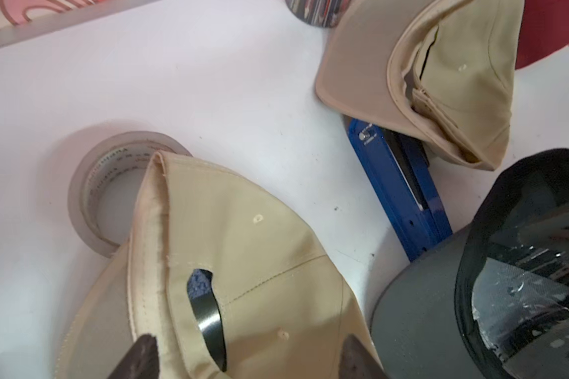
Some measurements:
If the picture were reflected across its vertical centre line, is the tape roll then to the right or left of the beige cap at 416,71?

Right.

Would pulling the tape roll toward the blue stapler mean dragging it to the left in the image?

No.

Which direction in the camera image, left or right, would you advise sending the gripper so it ends up farther from the blue stapler?

Left.

In a top-bottom mirrored copy of this photo, which side shows the beige cap at 416,71, left or right?

Right.

